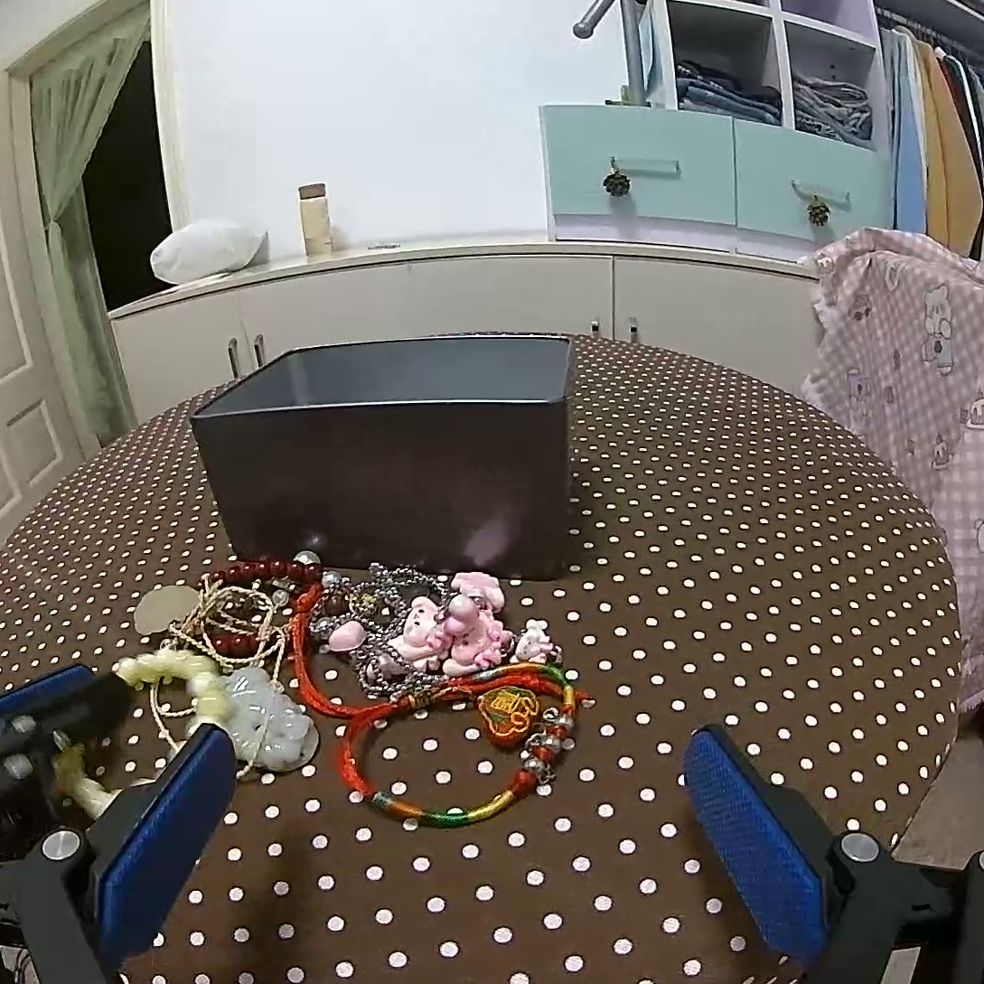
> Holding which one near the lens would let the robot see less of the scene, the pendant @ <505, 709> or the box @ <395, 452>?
the box
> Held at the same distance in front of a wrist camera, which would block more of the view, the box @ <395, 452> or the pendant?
the box
